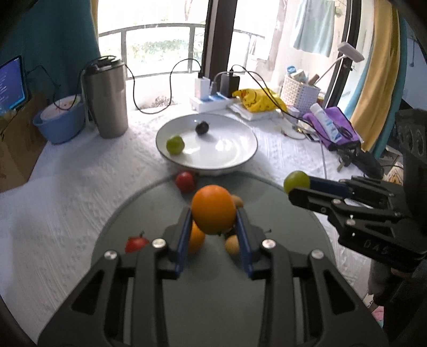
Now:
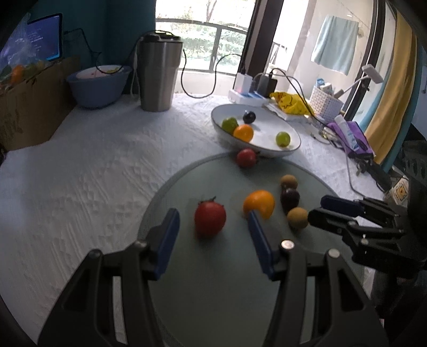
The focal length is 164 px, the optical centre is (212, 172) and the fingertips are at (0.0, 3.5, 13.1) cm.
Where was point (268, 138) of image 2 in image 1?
[217, 152]
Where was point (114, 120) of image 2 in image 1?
[77, 153]
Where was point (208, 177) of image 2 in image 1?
[148, 207]
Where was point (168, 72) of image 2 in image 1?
[114, 98]
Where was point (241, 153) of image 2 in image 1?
[179, 177]
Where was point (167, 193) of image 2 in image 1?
[113, 225]
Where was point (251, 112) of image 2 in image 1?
[203, 121]
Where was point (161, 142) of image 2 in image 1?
[111, 173]
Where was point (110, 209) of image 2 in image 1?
[72, 242]
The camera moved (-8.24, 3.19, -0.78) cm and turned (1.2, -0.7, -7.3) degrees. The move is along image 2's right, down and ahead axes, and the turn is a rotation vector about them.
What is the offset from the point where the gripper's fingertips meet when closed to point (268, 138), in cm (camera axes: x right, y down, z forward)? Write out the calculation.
In image 1: (217, 152)
Lens distortion: too large to triangulate
Depth by eye ≈ 30.0 cm
Right of the camera ≈ 10.9 cm
Down from the camera ≈ -6.5 cm
Offset = (right, down, depth) - fingertips = (10.9, -6.5, 30.0) - (0.0, 3.5, 13.1) = (10.9, -10.0, 16.9) cm
Between the fingers? no
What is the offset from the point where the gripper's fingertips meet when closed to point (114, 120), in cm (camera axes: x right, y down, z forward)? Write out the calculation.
In image 1: (77, 153)
Lens distortion: too large to triangulate
Depth by eye ≈ 26.4 cm
Right of the camera ≈ -18.8 cm
Down from the camera ≈ -10.0 cm
Offset = (right, down, depth) - fingertips = (-18.8, -10.0, 26.4) - (0.0, 3.5, 13.1) = (-18.8, -13.5, 13.3) cm
Between the fingers? no
